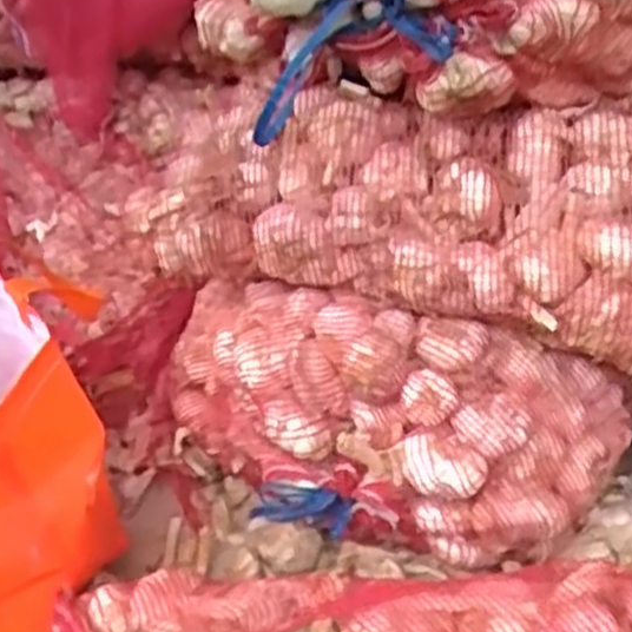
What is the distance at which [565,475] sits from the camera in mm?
702

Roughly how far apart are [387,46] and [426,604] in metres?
0.383

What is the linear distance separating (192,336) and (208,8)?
0.282 metres

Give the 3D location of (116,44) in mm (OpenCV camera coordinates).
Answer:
(-221, -301, 963)

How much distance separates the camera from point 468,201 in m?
0.619

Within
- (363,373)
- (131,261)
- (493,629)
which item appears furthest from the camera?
(131,261)

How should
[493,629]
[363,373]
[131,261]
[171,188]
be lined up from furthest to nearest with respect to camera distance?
[131,261]
[171,188]
[363,373]
[493,629]

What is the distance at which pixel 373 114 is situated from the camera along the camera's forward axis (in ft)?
2.183

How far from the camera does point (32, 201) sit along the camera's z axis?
3.124 feet

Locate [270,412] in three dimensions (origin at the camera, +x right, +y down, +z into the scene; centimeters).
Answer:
(-3.5, 7.4, 69.5)

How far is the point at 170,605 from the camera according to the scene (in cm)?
61.1

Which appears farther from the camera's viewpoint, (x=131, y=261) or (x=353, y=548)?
(x=131, y=261)

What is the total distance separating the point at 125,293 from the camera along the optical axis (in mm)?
875

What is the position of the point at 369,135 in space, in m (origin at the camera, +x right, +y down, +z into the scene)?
(0.040, -0.135, 0.659)

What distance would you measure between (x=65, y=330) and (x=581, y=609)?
50.8cm

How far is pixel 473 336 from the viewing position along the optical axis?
2.198 ft

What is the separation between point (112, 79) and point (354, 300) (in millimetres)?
497

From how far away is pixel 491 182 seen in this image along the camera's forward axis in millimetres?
624

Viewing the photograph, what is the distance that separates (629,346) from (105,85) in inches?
25.97

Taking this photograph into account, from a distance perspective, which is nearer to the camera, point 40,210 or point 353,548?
point 353,548

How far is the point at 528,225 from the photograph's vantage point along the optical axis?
0.619 metres

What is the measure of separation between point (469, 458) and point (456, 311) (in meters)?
0.106

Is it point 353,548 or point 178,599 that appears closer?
point 178,599
